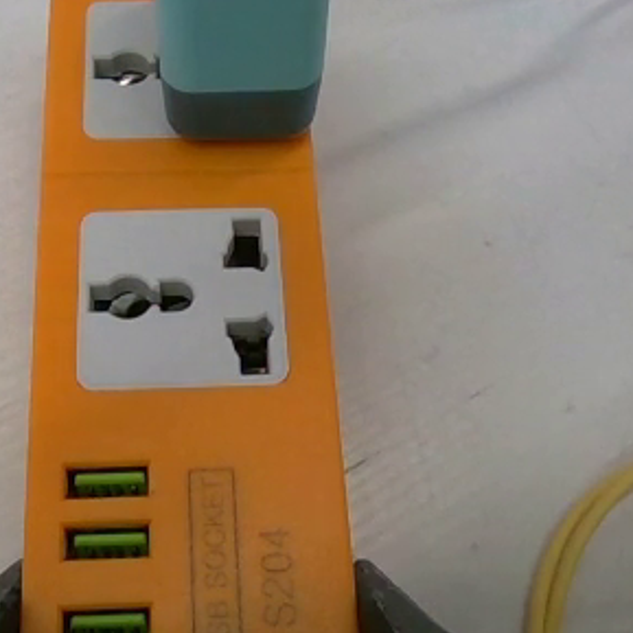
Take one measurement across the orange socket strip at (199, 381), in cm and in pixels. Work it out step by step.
True size: about 4.7 cm
Opposite edges: (33, 381), (334, 381)
Size in pixels = 334 - 33 = 301 px
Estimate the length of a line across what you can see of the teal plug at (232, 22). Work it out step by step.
True size: about 2.6 cm
Opposite edges: (158, 22), (325, 22)
Size in pixels = 325 - 158 = 167 px
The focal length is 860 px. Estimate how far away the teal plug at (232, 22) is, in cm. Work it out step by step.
Distance = focal length * true size / size in pixels = 860 * 2.6 / 167 = 13.4 cm
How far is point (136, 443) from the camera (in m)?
0.130
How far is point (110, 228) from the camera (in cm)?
14.3
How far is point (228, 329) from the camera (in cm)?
13.9
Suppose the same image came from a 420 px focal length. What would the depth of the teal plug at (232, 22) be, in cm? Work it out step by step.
Distance = focal length * true size / size in pixels = 420 * 2.6 / 167 = 6.5 cm
